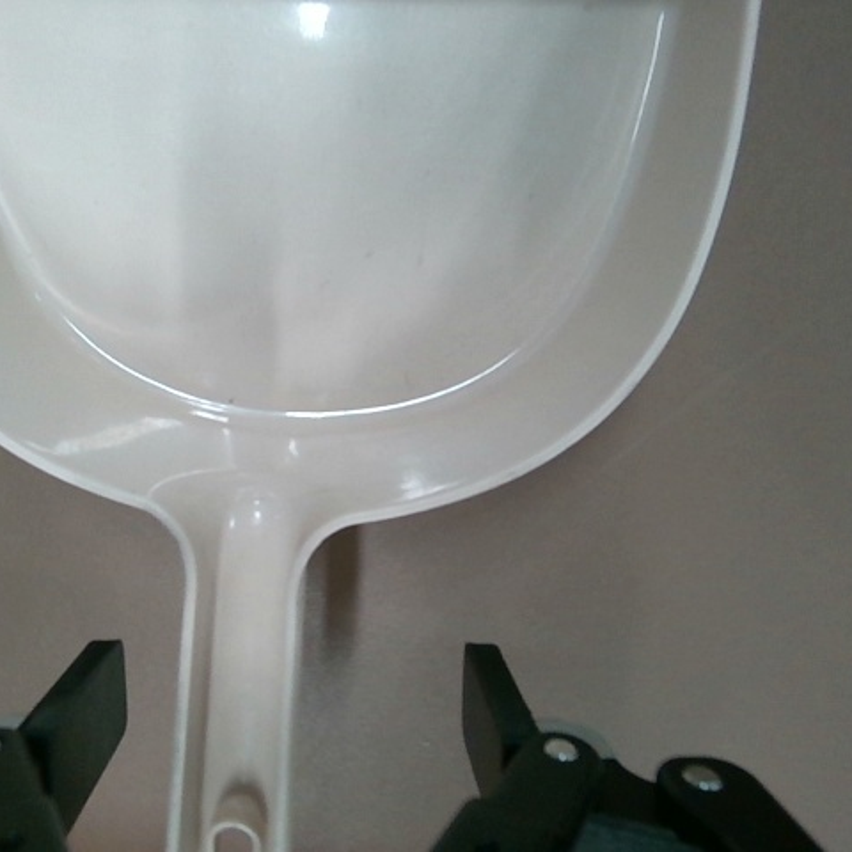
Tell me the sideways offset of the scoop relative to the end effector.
left by 6 mm

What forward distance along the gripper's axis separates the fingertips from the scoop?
~60 mm

